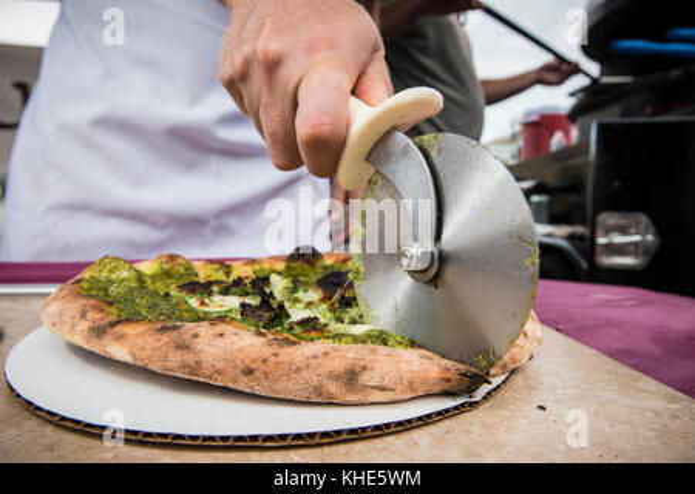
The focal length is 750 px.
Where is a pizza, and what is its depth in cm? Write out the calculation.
Location: (255, 329)
Endpoints: (51, 297), (524, 362)
Size in the image = √((524 − 51)² + (362 − 297)²) = 477 px
Actual size ≈ 26.0 cm
Depth = focal length × actual size ÷ size in the image = 750 × 26.0 ÷ 477 = 40.9 cm
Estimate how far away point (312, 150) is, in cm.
39.7
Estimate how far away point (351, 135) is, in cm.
39.7
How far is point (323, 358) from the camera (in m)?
0.364
